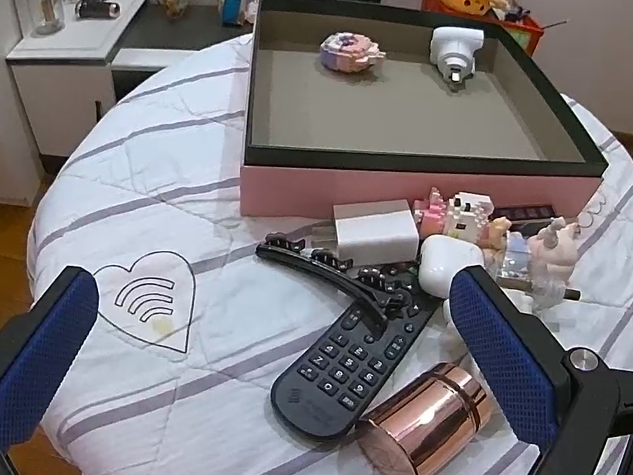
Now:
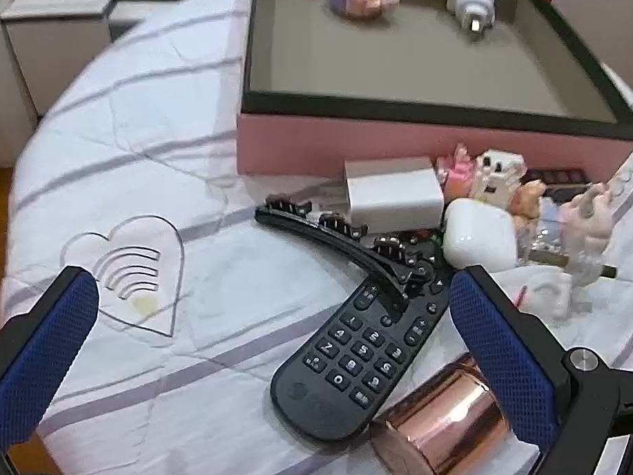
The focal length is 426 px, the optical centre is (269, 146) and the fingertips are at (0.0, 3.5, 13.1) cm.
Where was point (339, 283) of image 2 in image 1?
[328, 308]
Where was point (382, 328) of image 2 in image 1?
[365, 345]
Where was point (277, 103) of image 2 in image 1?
[275, 156]
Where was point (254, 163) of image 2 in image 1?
[255, 207]
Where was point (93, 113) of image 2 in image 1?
[111, 160]
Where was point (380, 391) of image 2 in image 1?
[364, 396]
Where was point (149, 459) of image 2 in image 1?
[165, 457]
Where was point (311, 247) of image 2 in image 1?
[304, 278]
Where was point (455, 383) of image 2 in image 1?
[428, 389]
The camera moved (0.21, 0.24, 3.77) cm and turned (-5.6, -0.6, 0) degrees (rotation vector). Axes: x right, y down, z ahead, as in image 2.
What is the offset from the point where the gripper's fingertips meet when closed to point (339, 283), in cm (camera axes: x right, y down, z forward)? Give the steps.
Same point in image 1: (328, 308)
Lens distortion: too large to triangulate
Depth by eye ≈ 20.1 cm
Right of the camera ≈ 3.4 cm
Down from the camera ≈ 6.8 cm
From the fingertips = (right, down, depth) - fingertips = (3.4, 6.8, 20.1) - (0.0, 3.5, 13.1) = (3.4, 3.3, 7.0) cm
Between the fingers? no
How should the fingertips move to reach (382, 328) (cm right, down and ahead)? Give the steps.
Same point in image 1: (365, 345)
Lens distortion: too large to triangulate
Depth by eye ≈ 17.5 cm
Right of the camera ≈ 5.1 cm
Down from the camera ≈ 8.2 cm
From the fingertips = (right, down, depth) - fingertips = (5.1, 8.2, 17.5) - (0.0, 3.5, 13.1) = (5.1, 4.7, 4.4) cm
Between the fingers? no
